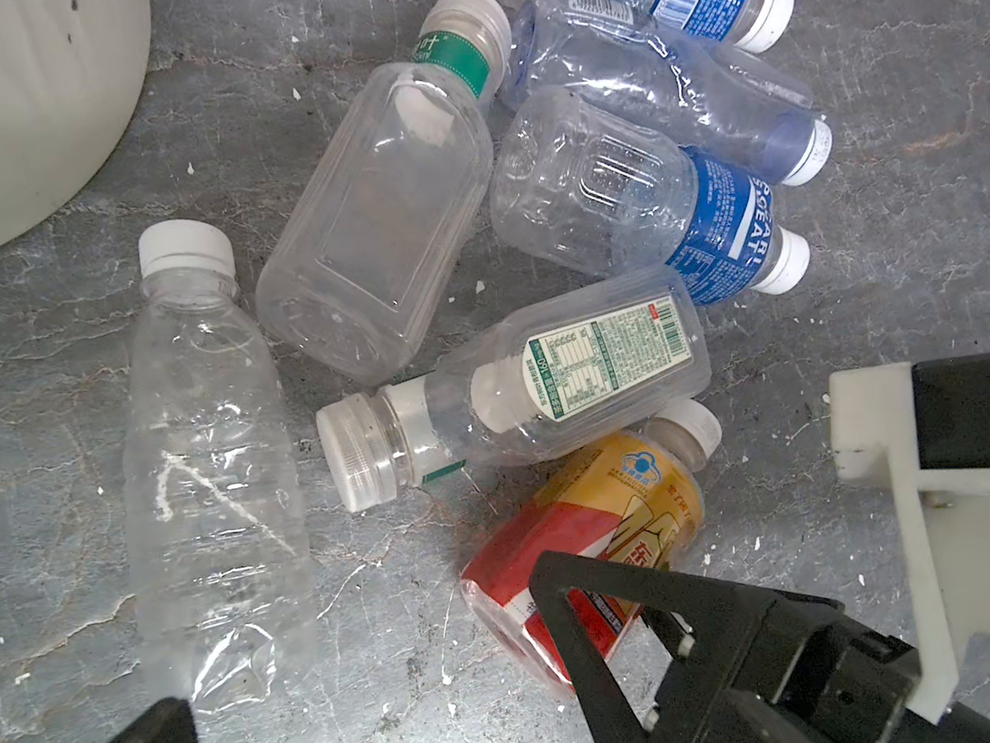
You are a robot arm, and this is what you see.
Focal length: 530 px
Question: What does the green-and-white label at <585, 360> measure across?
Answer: ~1.1 inches

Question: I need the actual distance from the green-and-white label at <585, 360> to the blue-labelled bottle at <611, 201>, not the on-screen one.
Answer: ~2.7 inches

